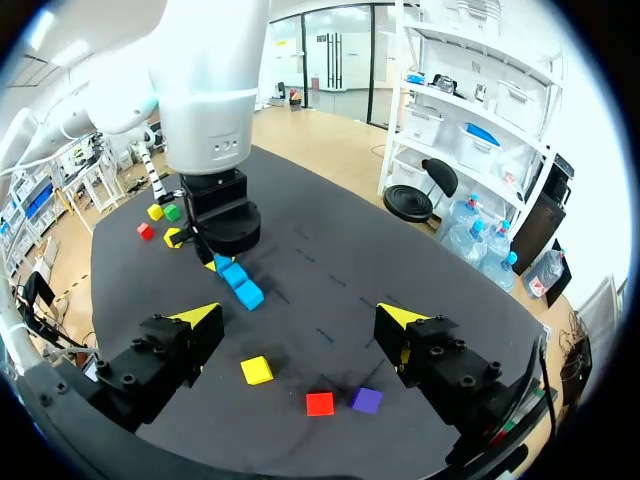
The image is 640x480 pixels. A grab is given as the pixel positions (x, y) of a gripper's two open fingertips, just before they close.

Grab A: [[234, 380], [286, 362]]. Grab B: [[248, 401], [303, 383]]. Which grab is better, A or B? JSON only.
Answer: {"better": "A", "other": "misses"}

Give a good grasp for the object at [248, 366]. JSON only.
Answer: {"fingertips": [[241, 377], [278, 366]]}

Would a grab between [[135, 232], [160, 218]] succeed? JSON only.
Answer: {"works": false, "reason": "misses"}

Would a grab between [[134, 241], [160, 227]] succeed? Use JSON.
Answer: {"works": true}

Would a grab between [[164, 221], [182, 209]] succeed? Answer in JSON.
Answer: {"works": true}

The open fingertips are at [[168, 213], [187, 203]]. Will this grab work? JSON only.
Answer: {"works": false, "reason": "finger_hits_object"}

